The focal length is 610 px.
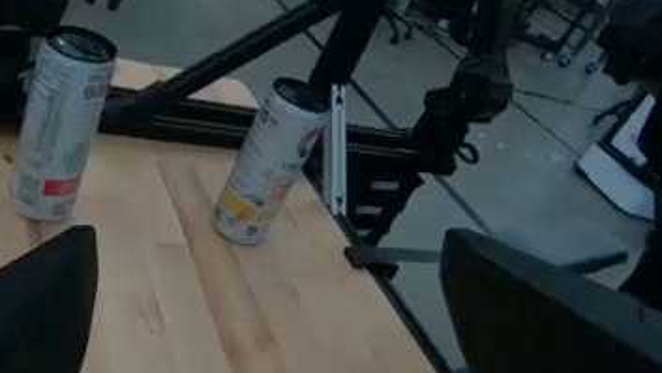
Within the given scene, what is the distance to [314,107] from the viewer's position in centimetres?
52.1

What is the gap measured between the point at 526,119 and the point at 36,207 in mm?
4445

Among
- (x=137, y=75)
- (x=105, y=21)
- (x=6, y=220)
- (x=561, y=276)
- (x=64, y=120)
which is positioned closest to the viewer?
(x=561, y=276)

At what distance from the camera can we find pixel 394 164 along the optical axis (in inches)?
34.57

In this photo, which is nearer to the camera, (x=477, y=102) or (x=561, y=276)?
(x=561, y=276)

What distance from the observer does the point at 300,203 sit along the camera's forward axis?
2.275 feet

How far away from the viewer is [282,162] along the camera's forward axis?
53.4 centimetres

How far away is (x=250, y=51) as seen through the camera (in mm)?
643

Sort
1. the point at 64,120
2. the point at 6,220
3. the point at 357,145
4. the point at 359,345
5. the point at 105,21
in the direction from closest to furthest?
the point at 64,120 → the point at 6,220 → the point at 359,345 → the point at 357,145 → the point at 105,21

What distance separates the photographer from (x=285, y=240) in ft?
2.048

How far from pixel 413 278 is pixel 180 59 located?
1.513m

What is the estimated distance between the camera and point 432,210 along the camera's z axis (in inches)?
109.11

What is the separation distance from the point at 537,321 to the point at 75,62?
0.391 metres

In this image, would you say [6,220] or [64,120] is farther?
[6,220]

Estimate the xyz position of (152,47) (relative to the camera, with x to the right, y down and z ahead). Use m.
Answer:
(-0.865, -0.676, 2.836)

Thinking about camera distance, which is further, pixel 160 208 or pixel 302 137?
pixel 160 208

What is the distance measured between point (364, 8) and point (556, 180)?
333.0 cm

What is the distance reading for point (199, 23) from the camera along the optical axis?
332.1cm

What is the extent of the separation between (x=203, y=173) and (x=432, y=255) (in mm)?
1885

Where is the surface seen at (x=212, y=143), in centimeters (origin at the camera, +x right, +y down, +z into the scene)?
(-14.0, -5.1, 70.7)

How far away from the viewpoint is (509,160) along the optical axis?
372.2 cm

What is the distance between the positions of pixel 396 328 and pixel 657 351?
534 millimetres

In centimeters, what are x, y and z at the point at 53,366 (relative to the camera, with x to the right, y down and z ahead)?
(-3.8, 2.5, 7.9)
